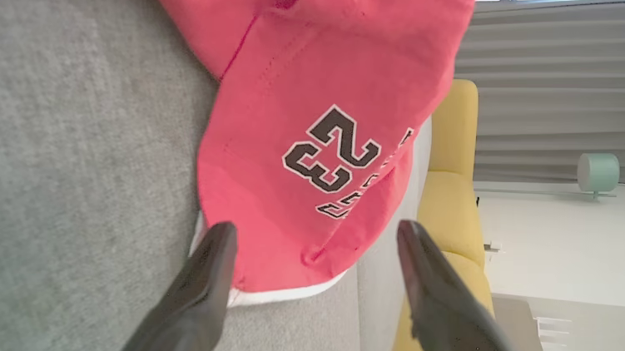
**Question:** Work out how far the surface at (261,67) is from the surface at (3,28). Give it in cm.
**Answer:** 6.9

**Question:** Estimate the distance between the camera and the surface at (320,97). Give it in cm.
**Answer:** 14.2

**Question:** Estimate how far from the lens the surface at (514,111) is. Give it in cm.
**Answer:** 336.3

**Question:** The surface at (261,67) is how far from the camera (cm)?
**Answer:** 13.5

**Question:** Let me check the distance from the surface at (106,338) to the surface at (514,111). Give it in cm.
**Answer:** 372.1

